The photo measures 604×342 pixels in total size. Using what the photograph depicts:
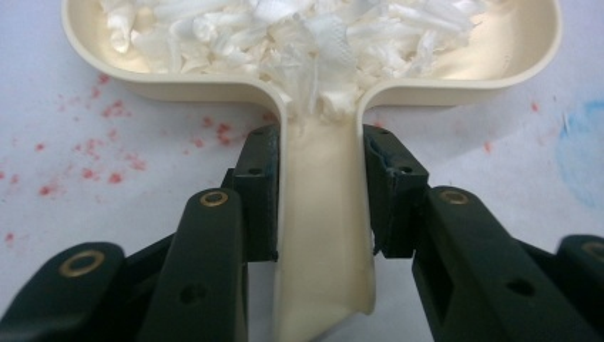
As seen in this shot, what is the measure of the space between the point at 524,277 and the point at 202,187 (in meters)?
0.10

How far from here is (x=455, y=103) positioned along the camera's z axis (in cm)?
10.9

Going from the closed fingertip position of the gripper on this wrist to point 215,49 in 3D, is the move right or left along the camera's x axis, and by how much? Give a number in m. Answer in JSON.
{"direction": "left", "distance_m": 0.033}

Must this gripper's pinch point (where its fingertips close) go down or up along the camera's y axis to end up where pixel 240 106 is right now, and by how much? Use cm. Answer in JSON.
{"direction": "up", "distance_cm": 2.1}

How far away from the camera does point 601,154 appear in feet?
0.42

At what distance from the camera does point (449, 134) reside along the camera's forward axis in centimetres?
12.6

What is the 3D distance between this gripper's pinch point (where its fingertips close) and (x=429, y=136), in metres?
0.05

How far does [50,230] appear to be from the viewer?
11.0 cm

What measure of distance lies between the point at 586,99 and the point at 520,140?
3.8 centimetres

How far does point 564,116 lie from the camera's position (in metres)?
0.13

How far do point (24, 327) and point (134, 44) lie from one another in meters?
0.09

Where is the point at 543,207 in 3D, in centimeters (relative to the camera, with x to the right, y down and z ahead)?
(9.7, 1.4, 12.3)

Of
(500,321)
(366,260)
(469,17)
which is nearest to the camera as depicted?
(500,321)

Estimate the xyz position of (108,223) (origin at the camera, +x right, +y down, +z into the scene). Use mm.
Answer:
(-70, 19, 112)

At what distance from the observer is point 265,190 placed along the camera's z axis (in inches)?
2.54

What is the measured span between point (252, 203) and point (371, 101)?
2.11 inches

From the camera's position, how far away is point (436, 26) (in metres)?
0.11

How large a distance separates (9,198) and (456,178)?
0.17 m

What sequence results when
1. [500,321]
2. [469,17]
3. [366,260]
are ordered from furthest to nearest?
[469,17]
[366,260]
[500,321]

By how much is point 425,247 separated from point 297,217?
0.04 meters

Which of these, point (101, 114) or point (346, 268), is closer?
point (346, 268)

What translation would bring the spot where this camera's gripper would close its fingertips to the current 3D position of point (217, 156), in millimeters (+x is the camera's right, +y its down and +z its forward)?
(-37, -1, 11)

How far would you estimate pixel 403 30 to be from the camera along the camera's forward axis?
0.10 m

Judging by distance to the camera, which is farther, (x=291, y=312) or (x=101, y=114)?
(x=101, y=114)

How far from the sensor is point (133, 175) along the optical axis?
0.12 metres

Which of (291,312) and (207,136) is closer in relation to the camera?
(291,312)

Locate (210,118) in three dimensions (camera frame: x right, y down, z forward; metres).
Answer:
(-0.036, -0.021, 0.121)
